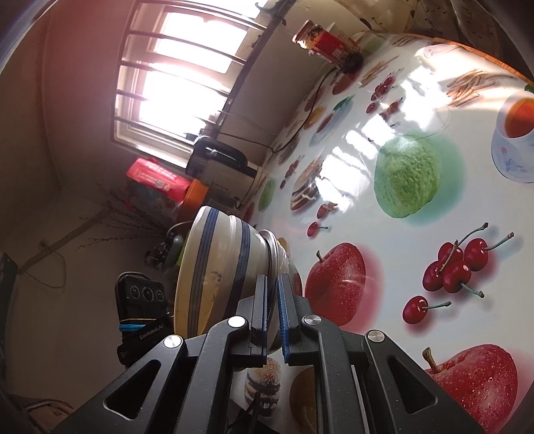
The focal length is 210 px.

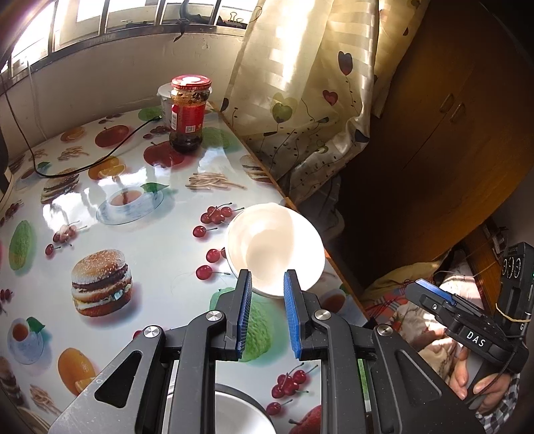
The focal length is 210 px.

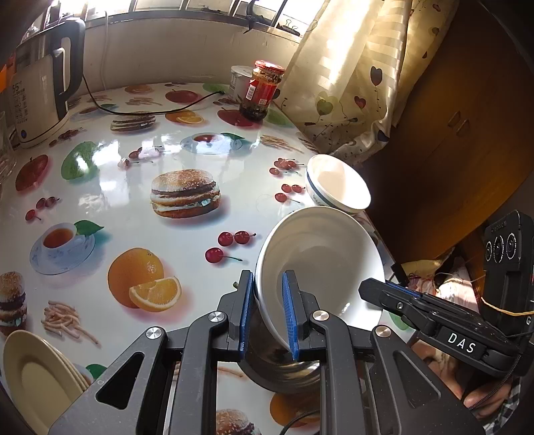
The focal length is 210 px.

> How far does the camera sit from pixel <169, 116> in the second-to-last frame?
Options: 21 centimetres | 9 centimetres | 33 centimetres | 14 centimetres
33 centimetres
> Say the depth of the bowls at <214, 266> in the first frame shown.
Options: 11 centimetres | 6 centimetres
11 centimetres
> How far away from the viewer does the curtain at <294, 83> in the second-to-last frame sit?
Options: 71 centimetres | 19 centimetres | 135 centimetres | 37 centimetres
37 centimetres
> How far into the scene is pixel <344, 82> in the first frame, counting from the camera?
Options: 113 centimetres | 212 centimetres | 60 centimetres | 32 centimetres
32 centimetres
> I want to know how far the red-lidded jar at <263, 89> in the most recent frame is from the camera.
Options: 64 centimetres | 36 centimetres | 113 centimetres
36 centimetres
